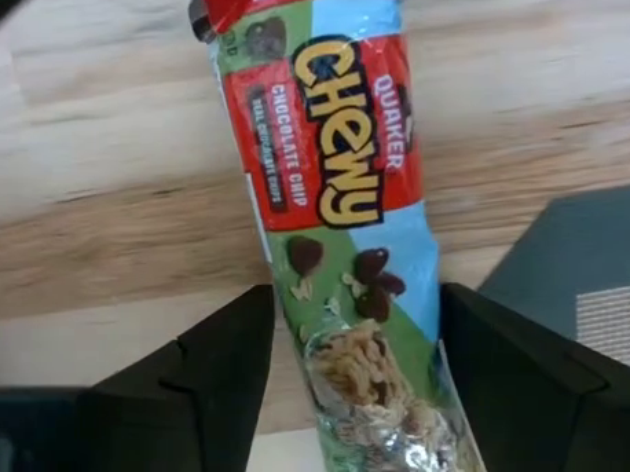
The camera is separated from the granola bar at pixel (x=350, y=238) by 3 inches.
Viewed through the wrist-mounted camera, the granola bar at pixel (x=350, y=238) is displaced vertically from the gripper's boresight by 1 inch up.
